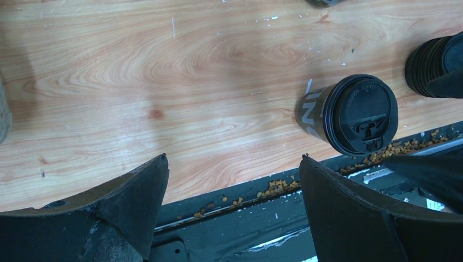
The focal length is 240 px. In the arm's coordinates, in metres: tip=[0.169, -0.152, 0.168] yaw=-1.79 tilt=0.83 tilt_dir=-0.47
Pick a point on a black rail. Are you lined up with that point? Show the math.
Black rail: at (273, 188)
Spot straight below the gripper: (200, 135)
Gap right in the picture: about 0.115 m
Gap up in the picture: about -0.087 m
Picture right, in the arm's axes = (cos(yaw), sin(yaw)) = (cos(-1.79), sin(-1.79)) = (-0.217, -0.976)
Picture up, in the arm's axes = (-sin(yaw), cos(yaw)) = (0.976, -0.217)
Move = gap right * picture right + gap up * picture up = 0.115 * (-0.217, -0.976) + (-0.087) * (0.976, -0.217) = (-0.110, -0.093) m
New position = tip + move = (0.169, -0.152) + (-0.110, -0.093) = (0.059, -0.245) m
Length of the move = sqrt((-0.110)^2 + (-0.093)^2) = 0.144 m
Lined up (within 0.02 m)? 0.144 >= 0.02, so no
